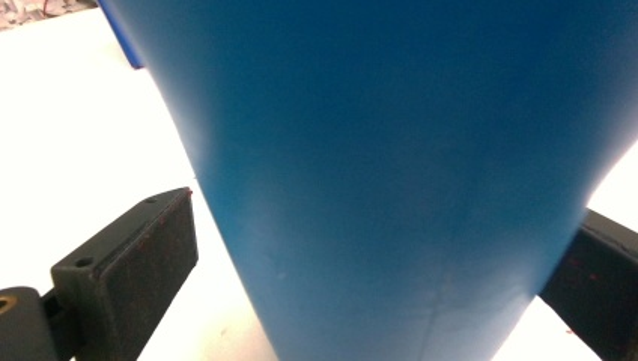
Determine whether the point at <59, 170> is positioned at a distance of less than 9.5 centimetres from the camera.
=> No.
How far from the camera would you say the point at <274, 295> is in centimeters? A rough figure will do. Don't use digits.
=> Seven centimetres.
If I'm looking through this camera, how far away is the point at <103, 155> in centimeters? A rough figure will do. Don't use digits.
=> Twenty-four centimetres.
